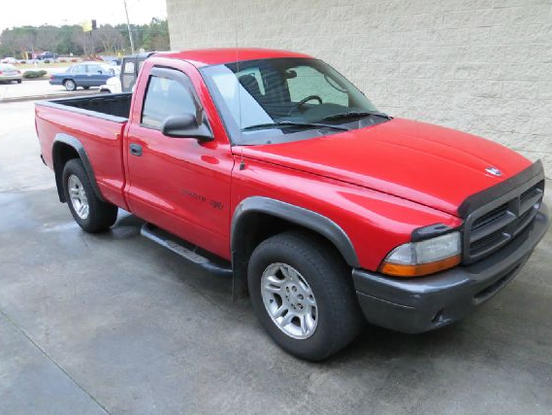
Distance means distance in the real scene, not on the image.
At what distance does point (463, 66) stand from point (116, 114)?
15.8 feet

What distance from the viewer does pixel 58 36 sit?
229ft

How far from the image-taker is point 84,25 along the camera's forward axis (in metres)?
29.8

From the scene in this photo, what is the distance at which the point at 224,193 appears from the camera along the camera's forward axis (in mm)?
3275

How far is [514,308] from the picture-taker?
11.8ft

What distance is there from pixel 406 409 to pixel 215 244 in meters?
1.67

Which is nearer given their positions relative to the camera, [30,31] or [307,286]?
[307,286]

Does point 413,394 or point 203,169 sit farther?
point 203,169

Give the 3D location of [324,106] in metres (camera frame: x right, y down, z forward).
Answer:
(0.38, -0.79, 3.80)

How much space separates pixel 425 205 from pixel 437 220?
102mm

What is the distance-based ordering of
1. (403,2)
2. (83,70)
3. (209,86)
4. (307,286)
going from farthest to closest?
(83,70), (403,2), (209,86), (307,286)

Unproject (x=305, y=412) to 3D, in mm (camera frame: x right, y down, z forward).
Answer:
(159, 1117, 2664)

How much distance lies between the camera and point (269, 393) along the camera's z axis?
9.28 feet

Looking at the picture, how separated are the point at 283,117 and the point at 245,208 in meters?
0.81

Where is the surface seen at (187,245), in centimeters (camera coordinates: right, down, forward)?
(-74, 32, 409)

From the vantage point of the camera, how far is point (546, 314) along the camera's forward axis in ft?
11.5

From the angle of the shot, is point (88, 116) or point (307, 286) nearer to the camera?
point (307, 286)

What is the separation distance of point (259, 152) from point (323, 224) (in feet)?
2.43

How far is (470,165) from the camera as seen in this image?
293cm

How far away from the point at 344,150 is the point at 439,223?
85 cm

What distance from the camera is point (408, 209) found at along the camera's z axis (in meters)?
2.50

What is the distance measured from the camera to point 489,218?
107 inches

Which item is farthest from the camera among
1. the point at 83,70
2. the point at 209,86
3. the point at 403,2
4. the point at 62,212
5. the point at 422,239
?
the point at 83,70
